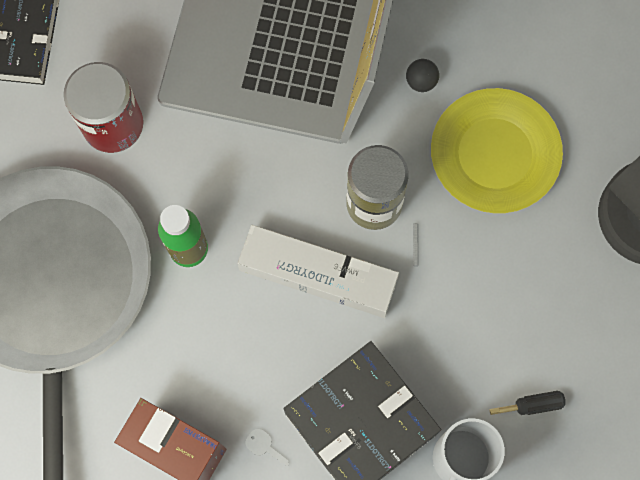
Input: how far away is the can at (376, 187) from the camera in this shot
Output: 131 centimetres.
Input: Between the can at (376, 187) and the screwdriver at (535, 404), how far is it?
Output: 30 centimetres.
Input: How far is the point at (417, 156) from where the picture was taken?
Output: 145 centimetres.
Input: Say whether the plate at (496, 150) is located less than 300 centimetres from the camera that shot this.
Output: Yes.
Input: Please tell me the depth of the screwdriver at (535, 404) as seen from the camera.
Output: 135 centimetres.
Input: What's the distance from my viewpoint to the point at (144, 315)?
Output: 140 centimetres.
